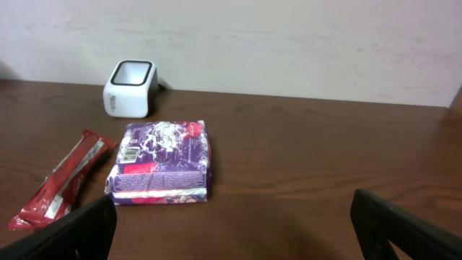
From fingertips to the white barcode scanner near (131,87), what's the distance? Approx. 42.3 centimeters
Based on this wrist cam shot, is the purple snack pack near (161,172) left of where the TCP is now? Yes
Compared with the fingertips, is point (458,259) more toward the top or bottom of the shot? Bottom
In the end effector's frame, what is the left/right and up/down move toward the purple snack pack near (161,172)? Left: 7.9 centimeters; down: 8.7 centimeters
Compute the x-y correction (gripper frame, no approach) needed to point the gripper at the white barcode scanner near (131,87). Left: 19.3 centimeters; down: 4.4 centimeters
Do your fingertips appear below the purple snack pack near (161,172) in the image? Yes
